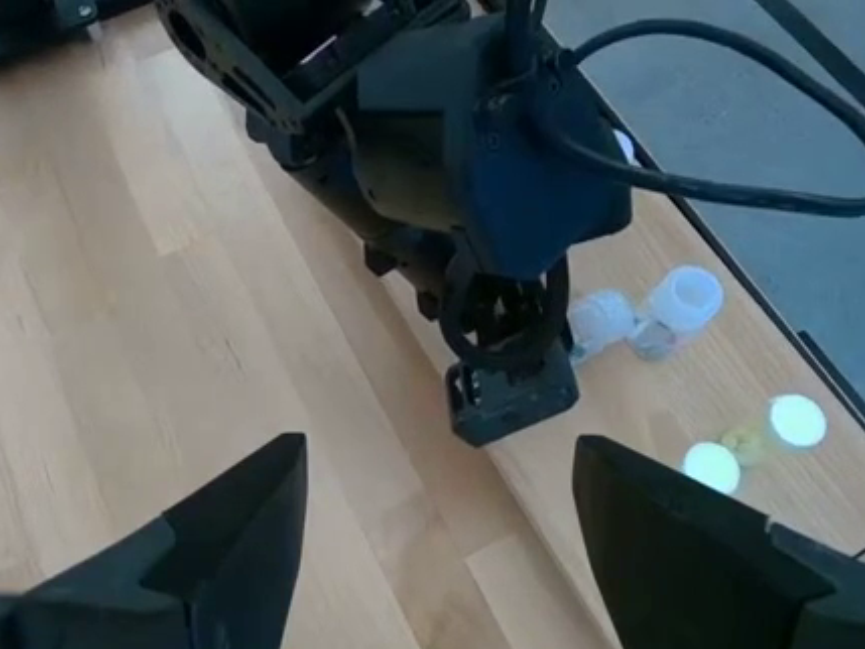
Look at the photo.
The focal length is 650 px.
Query: Report fingertip-to-small whitish medicine bottle at pixel [684, 301] range.
(A) 28.5 centimetres
(B) 42.2 centimetres
Result: A
Query: distance camera the ribbed whitish cap at pixel [795, 418]
(A) 17.8 centimetres
(B) 32.2 centimetres
Result: B
